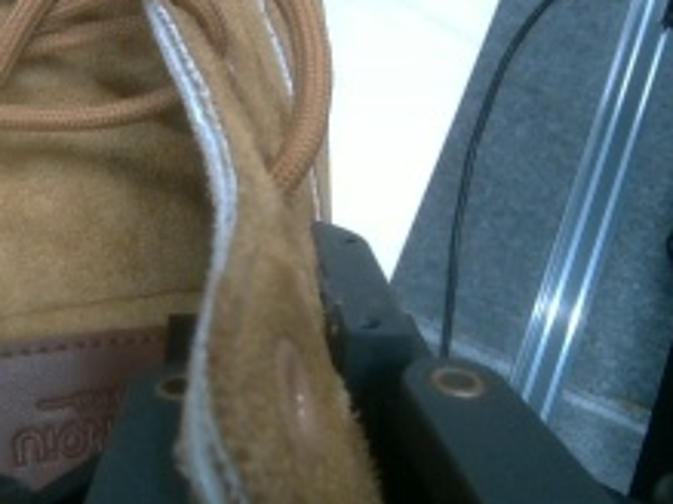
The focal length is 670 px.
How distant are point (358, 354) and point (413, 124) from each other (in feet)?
0.69

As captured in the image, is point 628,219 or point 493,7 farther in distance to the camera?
point 628,219

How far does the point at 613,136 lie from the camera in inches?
45.58

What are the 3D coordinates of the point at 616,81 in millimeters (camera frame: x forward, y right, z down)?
(1157, 442, -276)

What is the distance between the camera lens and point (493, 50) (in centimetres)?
106.9

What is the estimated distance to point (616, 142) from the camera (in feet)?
3.81

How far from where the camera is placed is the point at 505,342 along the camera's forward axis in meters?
1.09

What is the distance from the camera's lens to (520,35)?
108.5cm

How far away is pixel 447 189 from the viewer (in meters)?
1.05

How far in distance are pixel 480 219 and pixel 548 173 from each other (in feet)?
0.46

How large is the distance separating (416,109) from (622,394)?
103.2 cm

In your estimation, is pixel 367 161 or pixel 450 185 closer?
pixel 367 161

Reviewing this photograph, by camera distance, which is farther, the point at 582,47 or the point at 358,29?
the point at 582,47

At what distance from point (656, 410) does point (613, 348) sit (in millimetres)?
109

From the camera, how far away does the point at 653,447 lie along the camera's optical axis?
1131mm

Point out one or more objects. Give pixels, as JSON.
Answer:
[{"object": "brown laces", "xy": [29, 32]}]

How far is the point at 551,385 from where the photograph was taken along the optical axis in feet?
3.68

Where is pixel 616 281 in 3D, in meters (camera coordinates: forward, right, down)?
(1.168, 0.441, 0.046)
